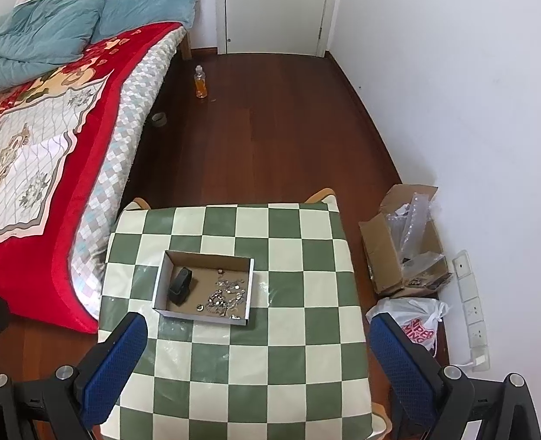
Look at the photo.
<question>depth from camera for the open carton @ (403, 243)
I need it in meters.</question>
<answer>1.013 meters</answer>
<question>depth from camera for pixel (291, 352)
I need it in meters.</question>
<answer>0.486 meters</answer>
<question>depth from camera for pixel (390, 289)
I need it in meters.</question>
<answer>0.898 meters</answer>
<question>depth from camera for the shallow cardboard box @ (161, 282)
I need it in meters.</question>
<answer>0.478 meters</answer>
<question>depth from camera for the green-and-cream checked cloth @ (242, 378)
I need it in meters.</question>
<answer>0.451 meters</answer>
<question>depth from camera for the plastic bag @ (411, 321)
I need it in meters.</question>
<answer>0.786 meters</answer>
